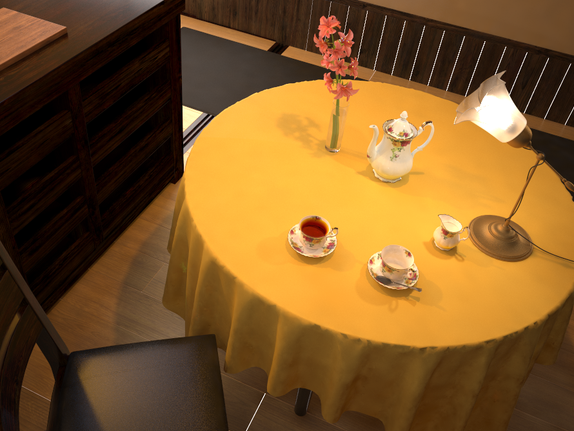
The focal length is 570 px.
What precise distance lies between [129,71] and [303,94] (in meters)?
0.68

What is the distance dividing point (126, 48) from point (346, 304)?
47.8 inches

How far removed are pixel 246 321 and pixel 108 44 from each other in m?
1.06

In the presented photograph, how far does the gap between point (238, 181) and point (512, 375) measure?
3.25 feet

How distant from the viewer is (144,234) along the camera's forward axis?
2.58 meters

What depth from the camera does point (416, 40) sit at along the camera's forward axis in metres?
3.66

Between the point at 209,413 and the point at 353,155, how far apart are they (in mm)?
988

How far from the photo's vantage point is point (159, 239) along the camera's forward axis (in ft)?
8.41

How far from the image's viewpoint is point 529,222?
1.84 m

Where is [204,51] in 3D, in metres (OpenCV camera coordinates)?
(-0.56, -1.11, 3.85)

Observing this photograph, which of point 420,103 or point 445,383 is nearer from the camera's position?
point 445,383

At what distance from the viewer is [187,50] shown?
384 centimetres

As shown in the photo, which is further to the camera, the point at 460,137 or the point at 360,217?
the point at 460,137

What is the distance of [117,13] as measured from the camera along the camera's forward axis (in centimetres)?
202

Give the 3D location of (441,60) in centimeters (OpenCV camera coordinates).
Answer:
(99, -100, 367)

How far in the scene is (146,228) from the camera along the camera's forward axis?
2.60 m

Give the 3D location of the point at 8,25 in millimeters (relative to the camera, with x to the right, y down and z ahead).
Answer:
(-915, -624, 1837)

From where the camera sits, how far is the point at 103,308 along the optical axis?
7.43ft

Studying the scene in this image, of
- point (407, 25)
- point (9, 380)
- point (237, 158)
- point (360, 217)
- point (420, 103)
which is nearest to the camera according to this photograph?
point (9, 380)

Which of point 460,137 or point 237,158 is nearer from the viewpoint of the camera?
point 237,158

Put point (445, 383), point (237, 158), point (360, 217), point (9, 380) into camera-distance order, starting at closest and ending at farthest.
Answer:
point (9, 380), point (445, 383), point (360, 217), point (237, 158)

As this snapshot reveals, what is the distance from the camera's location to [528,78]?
11.6 feet

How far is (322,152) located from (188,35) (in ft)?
7.87
